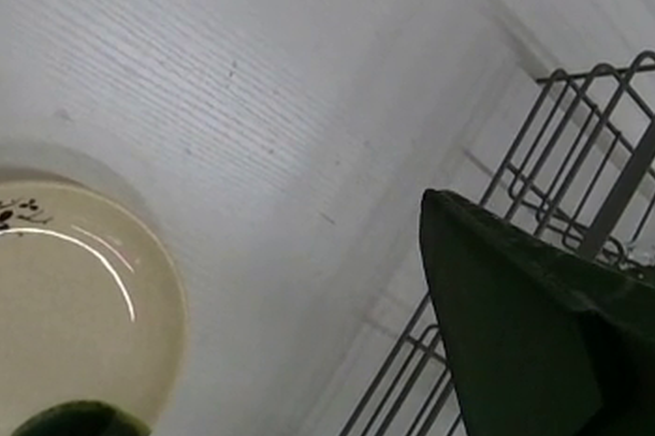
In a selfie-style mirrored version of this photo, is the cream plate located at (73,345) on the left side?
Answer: no
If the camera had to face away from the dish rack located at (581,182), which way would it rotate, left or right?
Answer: left
